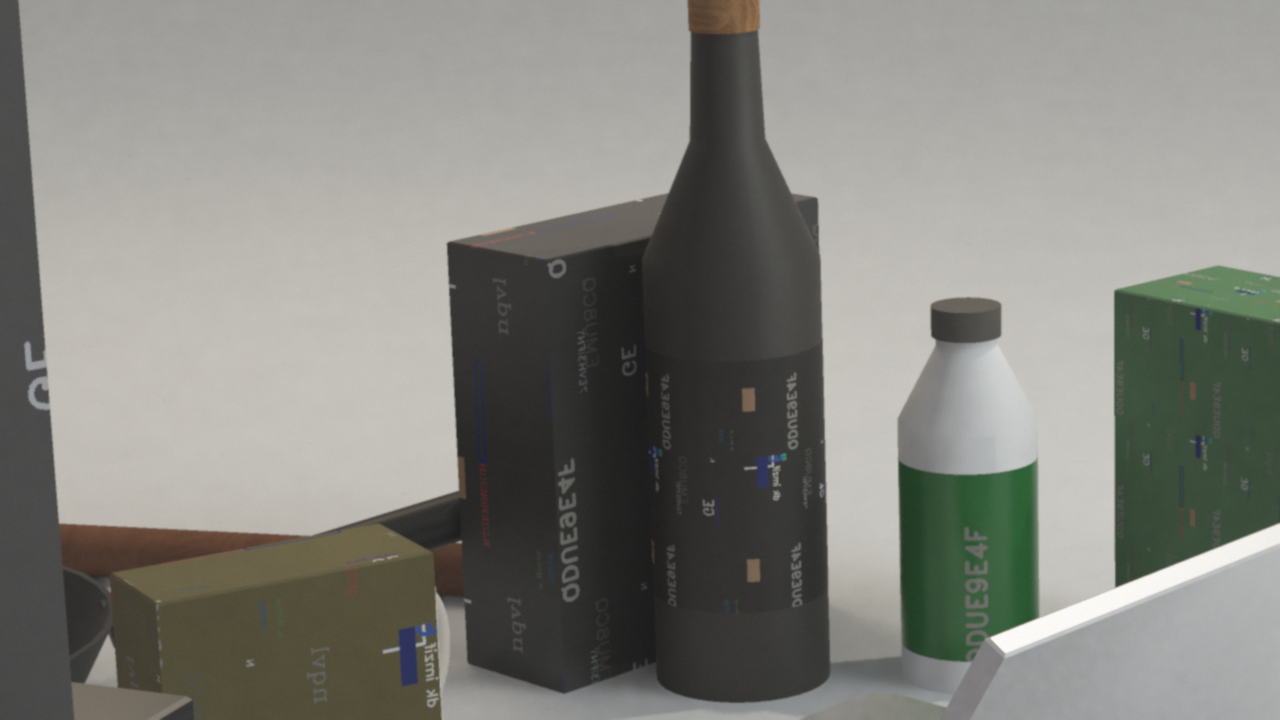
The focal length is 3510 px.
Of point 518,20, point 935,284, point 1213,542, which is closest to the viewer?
point 1213,542

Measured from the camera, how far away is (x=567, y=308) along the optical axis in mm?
1482

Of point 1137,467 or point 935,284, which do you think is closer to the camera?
point 1137,467

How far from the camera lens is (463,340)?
1.518m

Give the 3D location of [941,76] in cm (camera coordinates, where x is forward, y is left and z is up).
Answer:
(309.0, -26.6, 25.0)

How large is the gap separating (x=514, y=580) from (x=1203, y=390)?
30.8cm

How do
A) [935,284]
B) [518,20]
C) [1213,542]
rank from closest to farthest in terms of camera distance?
[1213,542], [935,284], [518,20]

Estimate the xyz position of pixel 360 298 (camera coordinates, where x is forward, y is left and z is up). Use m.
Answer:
(2.297, 0.183, 0.040)

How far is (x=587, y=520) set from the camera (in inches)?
59.41

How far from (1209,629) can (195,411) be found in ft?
3.472

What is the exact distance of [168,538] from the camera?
5.531 feet

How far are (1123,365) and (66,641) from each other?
0.816m

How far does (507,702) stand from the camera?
1508 millimetres

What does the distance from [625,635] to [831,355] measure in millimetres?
588

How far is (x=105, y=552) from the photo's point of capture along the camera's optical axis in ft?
5.549

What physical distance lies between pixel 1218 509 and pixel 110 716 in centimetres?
77.0

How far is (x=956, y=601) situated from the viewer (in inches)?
58.53

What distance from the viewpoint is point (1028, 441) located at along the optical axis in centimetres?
148.2

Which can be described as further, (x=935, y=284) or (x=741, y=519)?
(x=935, y=284)

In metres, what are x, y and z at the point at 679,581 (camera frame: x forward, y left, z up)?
(1.495, -0.017, -0.094)

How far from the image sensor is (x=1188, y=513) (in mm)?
1479

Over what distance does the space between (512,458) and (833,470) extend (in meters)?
0.375
